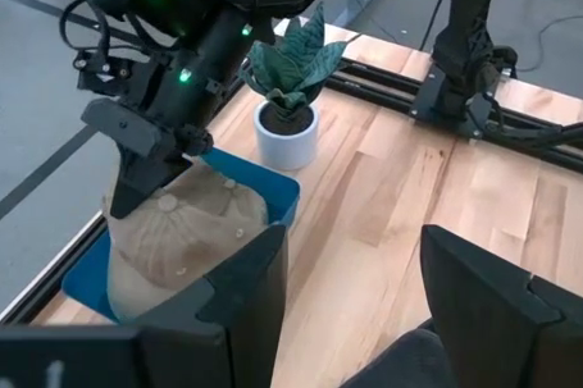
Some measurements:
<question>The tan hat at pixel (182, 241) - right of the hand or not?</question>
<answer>no</answer>
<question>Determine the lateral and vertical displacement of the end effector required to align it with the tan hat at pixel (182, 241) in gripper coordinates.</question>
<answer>left by 0.128 m, then down by 0.121 m</answer>
